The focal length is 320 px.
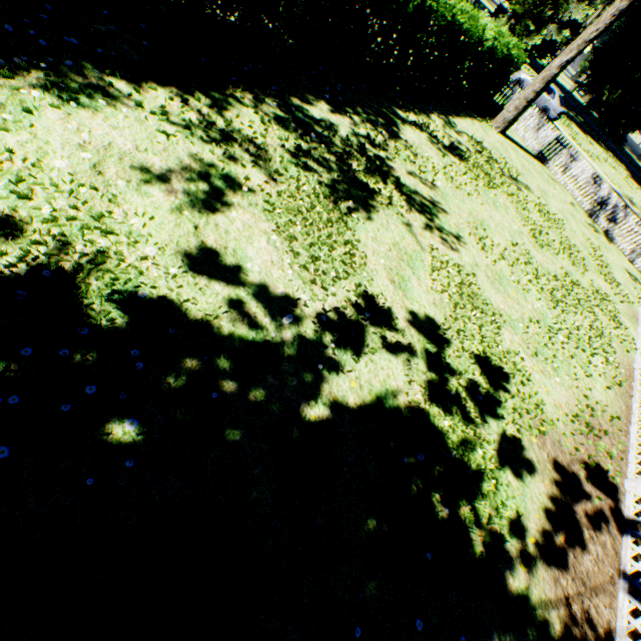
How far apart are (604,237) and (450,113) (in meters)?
10.2

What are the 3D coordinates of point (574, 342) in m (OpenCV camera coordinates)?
(6.46, 0.55, 8.15)

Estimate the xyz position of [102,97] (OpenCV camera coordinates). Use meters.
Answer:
(-2.97, -3.04, 4.37)

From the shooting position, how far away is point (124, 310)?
317cm

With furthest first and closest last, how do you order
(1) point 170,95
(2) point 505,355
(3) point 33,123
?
(2) point 505,355, (1) point 170,95, (3) point 33,123

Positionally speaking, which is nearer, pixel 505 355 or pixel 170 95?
pixel 170 95

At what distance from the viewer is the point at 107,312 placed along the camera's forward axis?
3078 millimetres

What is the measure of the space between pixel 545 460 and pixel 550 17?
1651 inches

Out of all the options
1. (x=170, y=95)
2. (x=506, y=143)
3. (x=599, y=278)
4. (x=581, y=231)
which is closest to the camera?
(x=170, y=95)

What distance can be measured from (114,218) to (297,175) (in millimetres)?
3141

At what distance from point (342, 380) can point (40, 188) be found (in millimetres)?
3942

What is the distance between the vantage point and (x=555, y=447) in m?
5.66

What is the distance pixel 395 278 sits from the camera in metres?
5.69

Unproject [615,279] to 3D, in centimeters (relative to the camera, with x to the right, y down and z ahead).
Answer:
(1187, -163, 1290)

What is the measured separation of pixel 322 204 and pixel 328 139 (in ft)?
7.39

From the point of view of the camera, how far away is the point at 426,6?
878cm

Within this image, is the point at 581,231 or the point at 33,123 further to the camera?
the point at 581,231

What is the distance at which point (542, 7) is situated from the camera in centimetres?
2770

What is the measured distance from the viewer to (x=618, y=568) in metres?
4.98

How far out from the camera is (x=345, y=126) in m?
7.56

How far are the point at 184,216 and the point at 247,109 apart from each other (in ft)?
10.4

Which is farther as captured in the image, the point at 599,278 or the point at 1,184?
the point at 599,278

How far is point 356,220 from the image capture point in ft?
19.5
